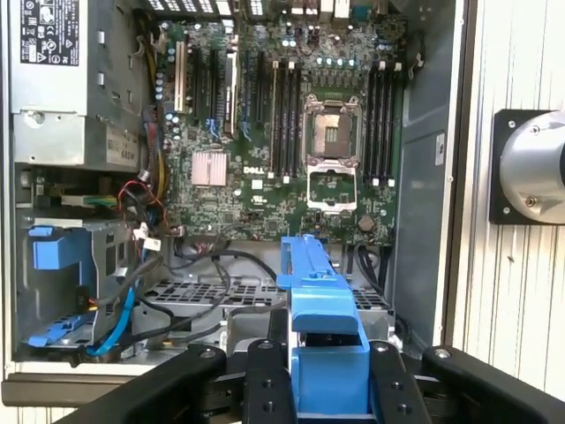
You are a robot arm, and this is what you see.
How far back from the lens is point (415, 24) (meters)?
roughly 0.426 m
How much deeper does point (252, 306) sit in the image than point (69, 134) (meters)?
roughly 0.083 m
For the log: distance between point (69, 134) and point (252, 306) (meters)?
roughly 0.251 m
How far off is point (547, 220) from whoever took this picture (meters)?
roughly 0.471 m
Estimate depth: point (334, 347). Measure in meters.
roughly 0.105 m
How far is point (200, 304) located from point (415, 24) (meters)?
roughly 0.424 m
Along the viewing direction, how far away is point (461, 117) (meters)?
roughly 0.319 m
